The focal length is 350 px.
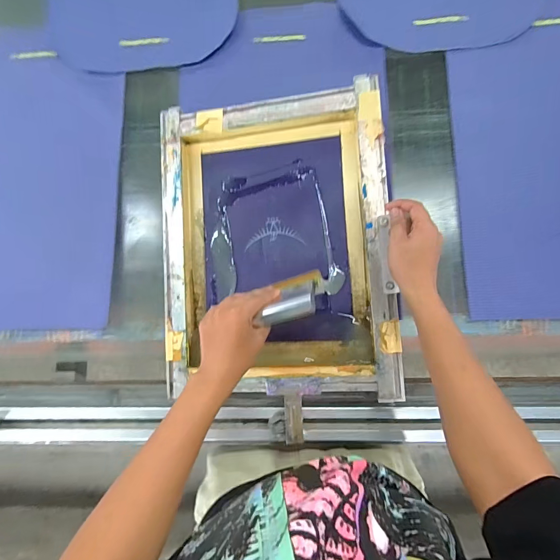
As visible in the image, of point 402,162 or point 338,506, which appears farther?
point 402,162

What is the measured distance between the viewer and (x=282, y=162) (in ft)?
1.980

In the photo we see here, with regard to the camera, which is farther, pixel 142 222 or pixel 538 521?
pixel 142 222

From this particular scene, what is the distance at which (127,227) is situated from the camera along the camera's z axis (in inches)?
25.47

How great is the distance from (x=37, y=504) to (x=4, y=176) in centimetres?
152.7

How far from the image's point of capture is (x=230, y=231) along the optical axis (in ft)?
1.986

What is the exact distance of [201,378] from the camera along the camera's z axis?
42.1 cm

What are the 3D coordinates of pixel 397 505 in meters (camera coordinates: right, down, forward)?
(0.126, 0.241, 0.375)

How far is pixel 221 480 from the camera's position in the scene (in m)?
0.554

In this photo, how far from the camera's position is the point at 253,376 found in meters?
0.558

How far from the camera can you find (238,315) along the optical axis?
0.435 m

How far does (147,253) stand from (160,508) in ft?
1.384

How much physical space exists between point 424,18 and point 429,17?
0.036 feet

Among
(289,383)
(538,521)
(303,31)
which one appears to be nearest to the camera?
(538,521)

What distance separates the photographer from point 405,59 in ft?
2.137

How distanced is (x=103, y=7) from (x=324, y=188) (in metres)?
0.575

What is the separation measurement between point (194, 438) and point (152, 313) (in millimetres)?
308

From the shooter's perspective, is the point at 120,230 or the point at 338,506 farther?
the point at 120,230

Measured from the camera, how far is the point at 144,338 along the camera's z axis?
0.636 m

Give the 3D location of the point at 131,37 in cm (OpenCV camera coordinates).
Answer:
(-29.4, -47.9, 69.2)

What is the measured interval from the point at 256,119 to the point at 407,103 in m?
0.289

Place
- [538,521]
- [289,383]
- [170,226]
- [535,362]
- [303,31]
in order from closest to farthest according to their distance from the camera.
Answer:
[538,521]
[289,383]
[170,226]
[303,31]
[535,362]

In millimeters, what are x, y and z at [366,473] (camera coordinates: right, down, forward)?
(99, 221, 401)
